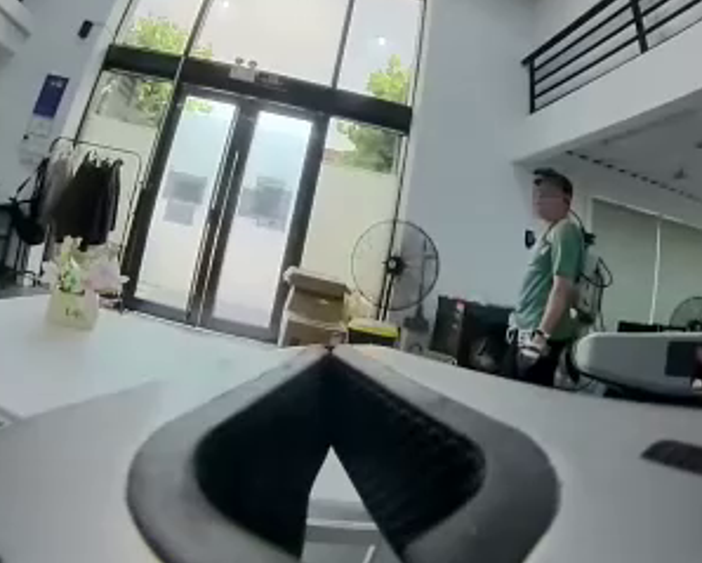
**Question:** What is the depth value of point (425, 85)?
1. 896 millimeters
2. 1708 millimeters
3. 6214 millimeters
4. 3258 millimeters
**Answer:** 4.

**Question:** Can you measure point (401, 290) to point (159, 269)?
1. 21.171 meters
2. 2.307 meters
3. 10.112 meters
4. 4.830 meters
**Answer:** 2.

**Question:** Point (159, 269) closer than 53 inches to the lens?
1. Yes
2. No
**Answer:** 2.

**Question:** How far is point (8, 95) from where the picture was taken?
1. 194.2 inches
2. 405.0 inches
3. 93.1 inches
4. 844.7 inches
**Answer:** 3.

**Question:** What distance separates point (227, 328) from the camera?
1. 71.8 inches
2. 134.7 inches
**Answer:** 2.

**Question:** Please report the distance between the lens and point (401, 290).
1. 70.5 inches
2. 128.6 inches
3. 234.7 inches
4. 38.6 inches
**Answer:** 2.

